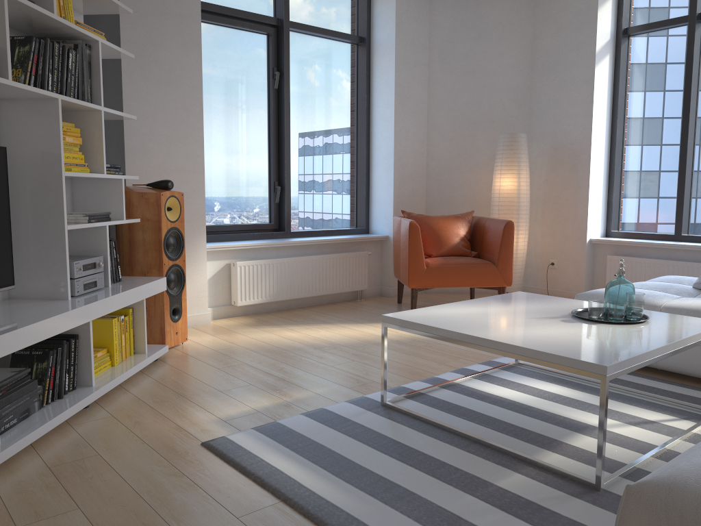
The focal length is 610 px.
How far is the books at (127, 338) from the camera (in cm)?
347.4
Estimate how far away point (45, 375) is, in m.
2.69
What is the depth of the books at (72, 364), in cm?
288.3
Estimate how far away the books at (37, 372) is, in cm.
266.6
